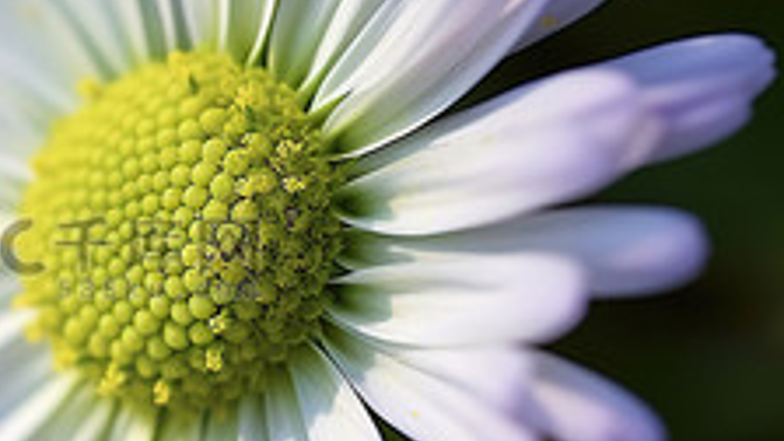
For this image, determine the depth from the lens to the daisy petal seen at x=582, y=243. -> 8 cm.
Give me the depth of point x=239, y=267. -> 9 cm.
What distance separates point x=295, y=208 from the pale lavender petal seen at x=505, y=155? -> 1 cm.
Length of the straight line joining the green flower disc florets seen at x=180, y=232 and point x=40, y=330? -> 1 cm.
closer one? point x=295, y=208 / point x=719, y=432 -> Point x=295, y=208.
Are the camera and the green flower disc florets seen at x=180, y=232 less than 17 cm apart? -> Yep.
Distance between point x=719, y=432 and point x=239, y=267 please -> 4 cm.
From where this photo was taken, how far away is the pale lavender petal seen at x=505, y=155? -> 9 cm.
